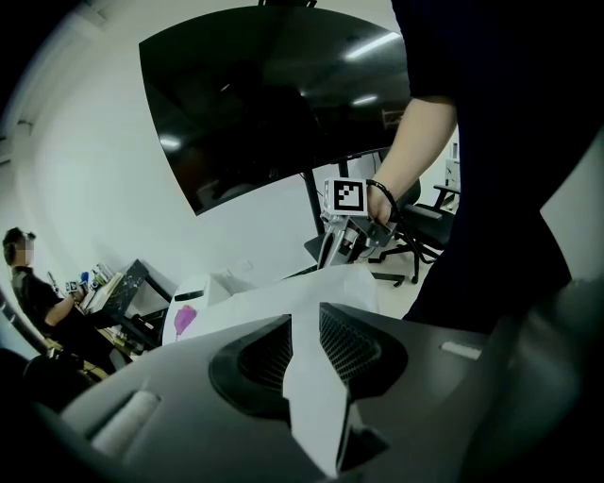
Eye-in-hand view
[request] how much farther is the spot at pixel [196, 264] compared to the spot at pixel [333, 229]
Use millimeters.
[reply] 637
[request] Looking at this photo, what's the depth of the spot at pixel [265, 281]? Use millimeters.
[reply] 1193
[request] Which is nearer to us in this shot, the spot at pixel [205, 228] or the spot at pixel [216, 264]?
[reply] spot at pixel [205, 228]
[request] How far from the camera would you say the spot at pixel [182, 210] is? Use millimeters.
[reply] 733
